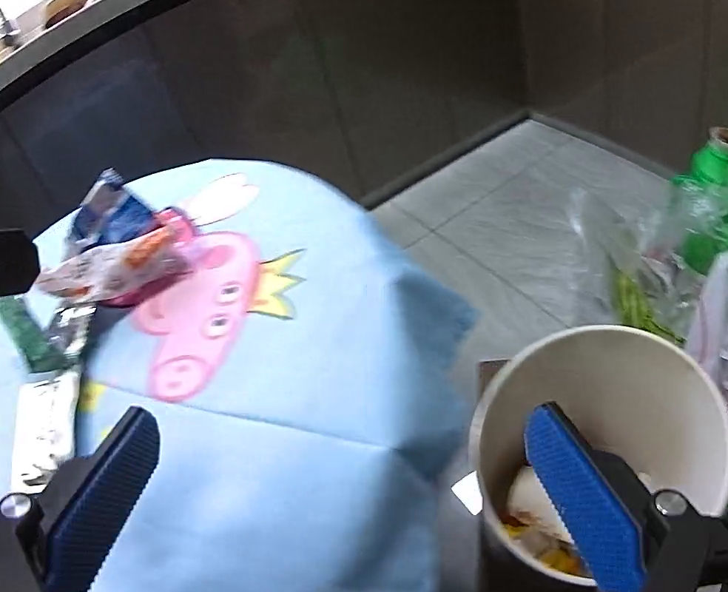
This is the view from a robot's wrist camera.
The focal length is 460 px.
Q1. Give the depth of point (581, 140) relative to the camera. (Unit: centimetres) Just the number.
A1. 127.6

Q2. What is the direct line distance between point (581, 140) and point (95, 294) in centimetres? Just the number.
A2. 141.5

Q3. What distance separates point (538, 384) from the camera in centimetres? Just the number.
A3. 34.7

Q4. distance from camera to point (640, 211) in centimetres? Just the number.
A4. 102.5

